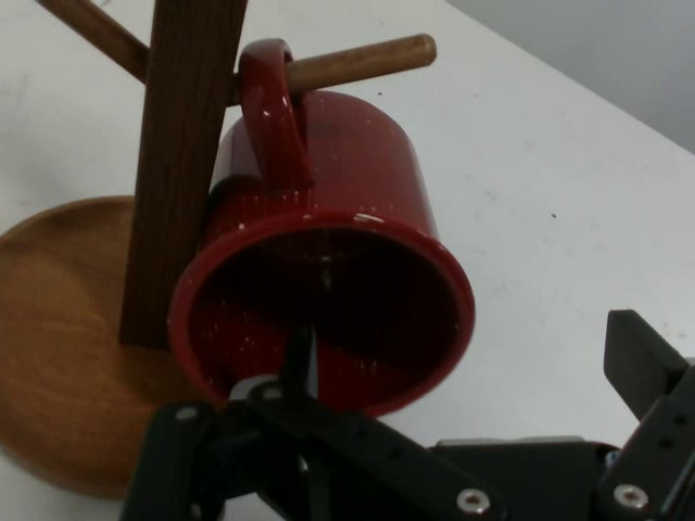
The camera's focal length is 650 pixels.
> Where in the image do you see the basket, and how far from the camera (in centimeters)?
No basket visible
> Depth-wise, which is further back, point (216, 94) or point (141, 319)?
point (141, 319)
> What distance is point (160, 258) from the camera at in centimeters? Number only.
22.9
> Is a wooden mug tree in the frame? Write 1 for yes and 0 for no.
1
